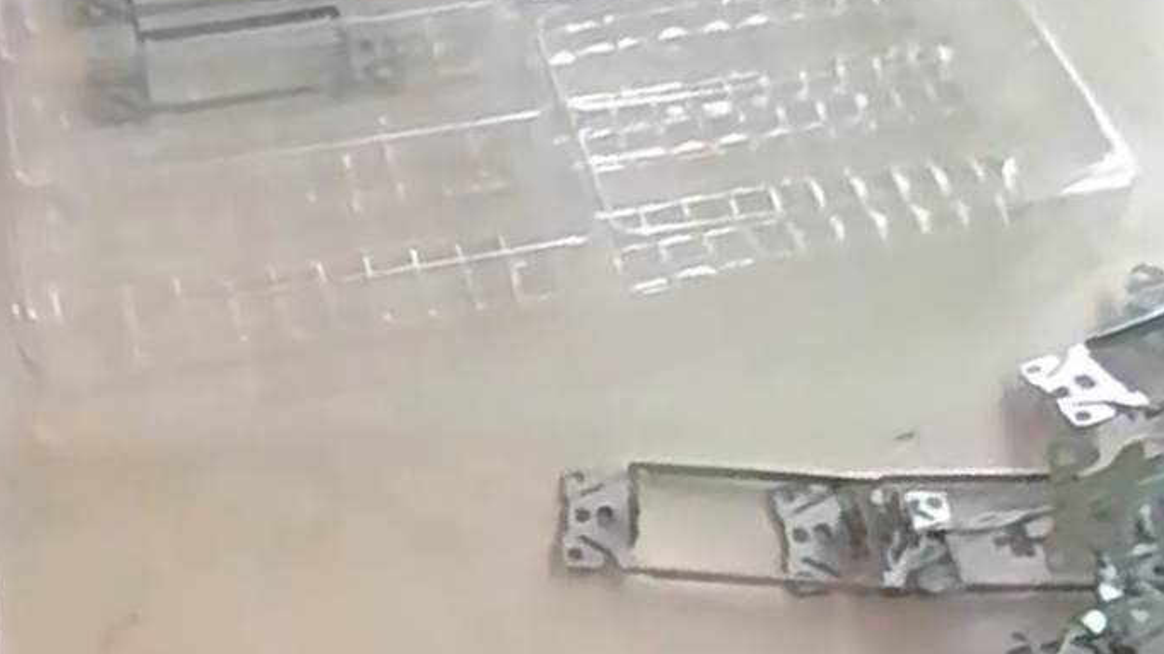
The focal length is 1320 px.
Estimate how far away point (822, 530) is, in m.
0.36
